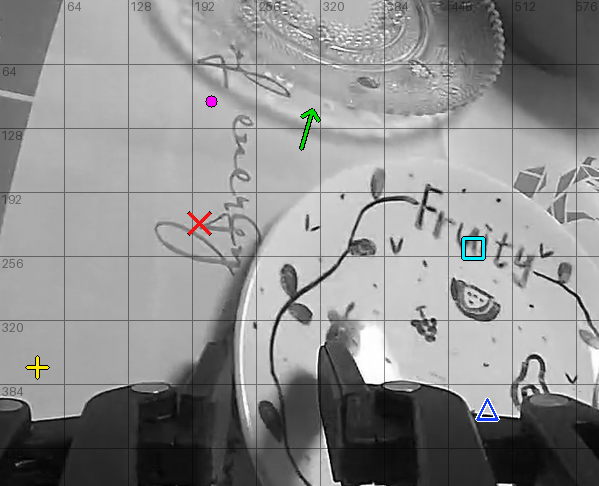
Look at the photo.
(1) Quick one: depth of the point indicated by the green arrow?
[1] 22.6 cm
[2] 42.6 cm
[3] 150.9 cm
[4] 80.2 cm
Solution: [1]
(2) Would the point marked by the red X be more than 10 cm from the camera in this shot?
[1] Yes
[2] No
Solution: [1]
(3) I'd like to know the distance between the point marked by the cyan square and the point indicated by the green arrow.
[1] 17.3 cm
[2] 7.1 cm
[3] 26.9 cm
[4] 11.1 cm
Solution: [2]
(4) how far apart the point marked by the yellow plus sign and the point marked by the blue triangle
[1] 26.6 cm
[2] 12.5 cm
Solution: [2]
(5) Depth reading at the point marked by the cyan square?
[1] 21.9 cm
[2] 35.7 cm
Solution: [1]
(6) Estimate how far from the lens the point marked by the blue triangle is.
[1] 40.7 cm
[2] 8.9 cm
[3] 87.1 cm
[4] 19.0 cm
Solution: [4]
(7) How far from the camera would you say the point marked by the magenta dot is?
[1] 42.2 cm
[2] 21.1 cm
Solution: [2]
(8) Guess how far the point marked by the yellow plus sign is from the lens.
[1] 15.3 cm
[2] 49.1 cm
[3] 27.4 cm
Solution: [1]
